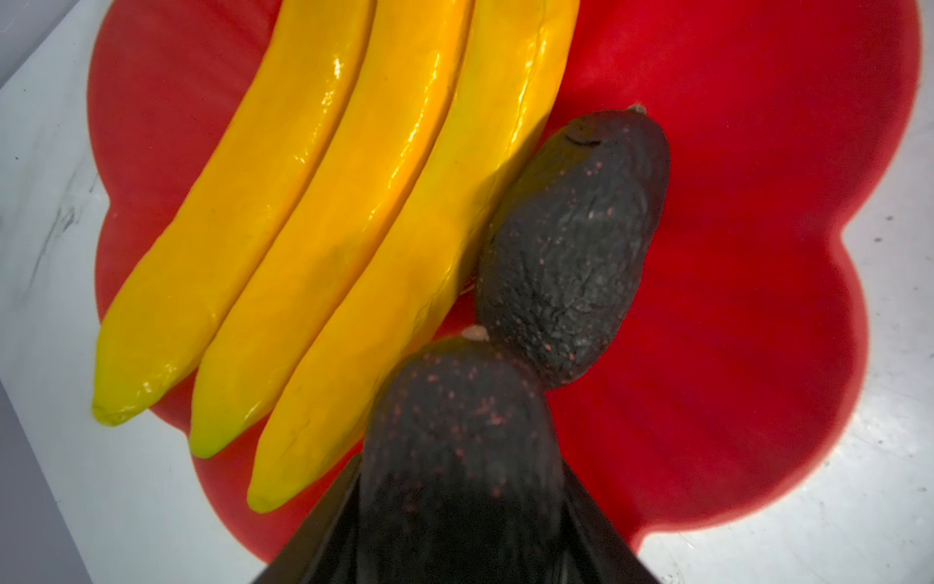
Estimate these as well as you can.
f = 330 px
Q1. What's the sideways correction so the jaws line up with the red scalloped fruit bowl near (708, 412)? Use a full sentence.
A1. Laterally, the red scalloped fruit bowl lies away from the gripper tips by 7.5 cm to the right.

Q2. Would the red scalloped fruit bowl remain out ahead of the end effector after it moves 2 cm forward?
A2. no

